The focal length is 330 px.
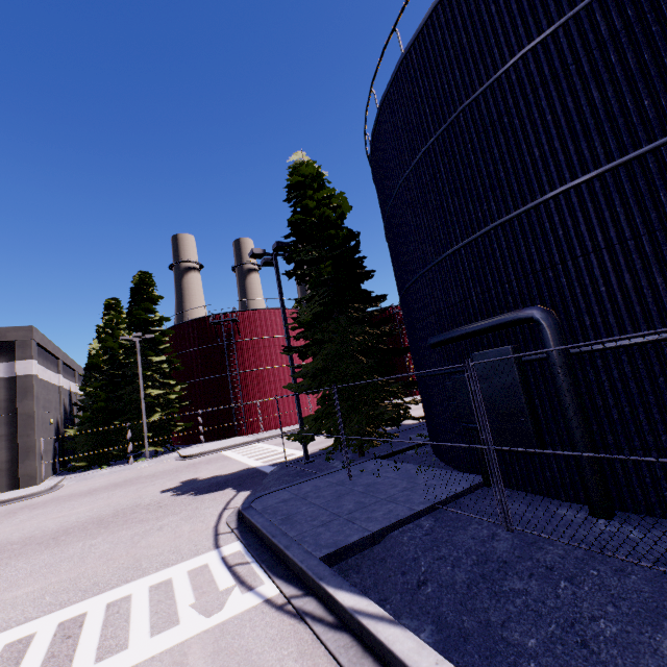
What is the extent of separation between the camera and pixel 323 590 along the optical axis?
5.11 meters

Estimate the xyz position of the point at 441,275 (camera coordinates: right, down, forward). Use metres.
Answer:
(3.04, -1.63, 9.40)

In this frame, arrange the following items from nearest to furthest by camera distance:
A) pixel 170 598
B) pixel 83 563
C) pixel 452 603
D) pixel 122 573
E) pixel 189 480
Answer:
pixel 452 603 → pixel 170 598 → pixel 122 573 → pixel 83 563 → pixel 189 480

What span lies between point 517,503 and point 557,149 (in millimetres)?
7257

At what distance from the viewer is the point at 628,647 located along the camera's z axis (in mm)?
3658

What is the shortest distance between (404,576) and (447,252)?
7.33 meters

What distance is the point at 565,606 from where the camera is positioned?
434cm

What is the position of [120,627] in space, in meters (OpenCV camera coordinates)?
(-3.48, 4.81, 5.45)

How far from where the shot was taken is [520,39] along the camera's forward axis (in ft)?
22.8

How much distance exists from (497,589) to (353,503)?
3952 millimetres

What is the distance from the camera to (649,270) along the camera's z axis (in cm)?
561

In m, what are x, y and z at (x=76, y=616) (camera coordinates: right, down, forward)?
(-4.64, 5.11, 6.03)

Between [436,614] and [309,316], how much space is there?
36.7 ft

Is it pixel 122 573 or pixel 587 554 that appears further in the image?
pixel 122 573

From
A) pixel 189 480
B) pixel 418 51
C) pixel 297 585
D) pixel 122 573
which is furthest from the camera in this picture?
pixel 189 480

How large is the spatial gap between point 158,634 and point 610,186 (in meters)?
10.6

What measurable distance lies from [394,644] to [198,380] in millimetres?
32433

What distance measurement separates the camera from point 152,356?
98.2ft

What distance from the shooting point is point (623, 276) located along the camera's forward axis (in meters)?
5.86

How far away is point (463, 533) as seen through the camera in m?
6.29

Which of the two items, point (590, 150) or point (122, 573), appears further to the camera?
point (122, 573)

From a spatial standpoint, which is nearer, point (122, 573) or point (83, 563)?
point (122, 573)

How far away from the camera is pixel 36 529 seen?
1227cm
